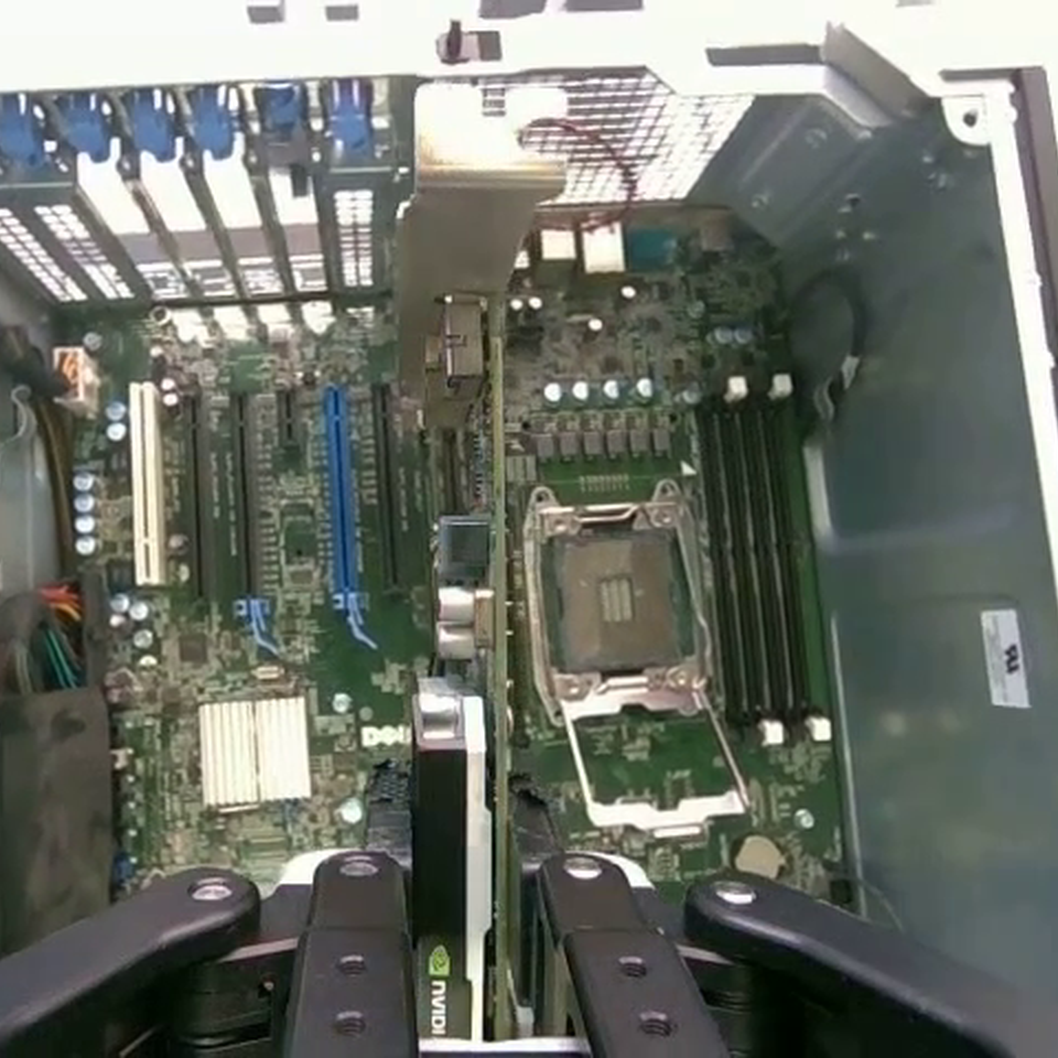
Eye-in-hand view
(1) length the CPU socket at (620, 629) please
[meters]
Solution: 0.137
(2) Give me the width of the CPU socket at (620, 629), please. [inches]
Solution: 3.1
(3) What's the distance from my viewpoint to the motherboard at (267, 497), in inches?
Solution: 14.8
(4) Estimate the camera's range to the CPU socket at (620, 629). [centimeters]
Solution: 37.5
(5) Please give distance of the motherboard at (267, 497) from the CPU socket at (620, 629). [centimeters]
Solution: 16.3
